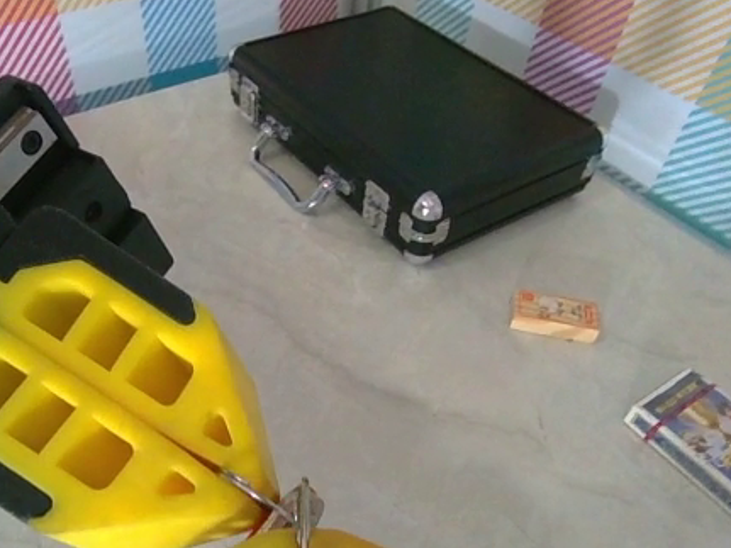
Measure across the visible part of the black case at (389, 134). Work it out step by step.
True size ≈ 31.0 cm
Endpoints: (238, 46), (526, 213)
Size in pixels = √((526 - 238)² + (213 - 46)²) = 333 px
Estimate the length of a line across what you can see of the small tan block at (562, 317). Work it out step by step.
True size ≈ 6.1 cm
Endpoints: (512, 309), (599, 324)
Size in pixels = √((599 - 512)² + (324 - 309)²) = 88 px
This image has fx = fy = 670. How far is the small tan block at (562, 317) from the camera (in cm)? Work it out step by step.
Depth = focal length × true size / size in pixels = 670 × 6.1 / 88 = 46.4 cm
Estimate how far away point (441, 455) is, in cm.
40.9
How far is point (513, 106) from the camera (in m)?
0.568
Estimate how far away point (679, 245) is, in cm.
55.3
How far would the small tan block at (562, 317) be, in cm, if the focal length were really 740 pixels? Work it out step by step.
Depth = focal length × true size / size in pixels = 740 × 6.1 / 88 = 51.3 cm
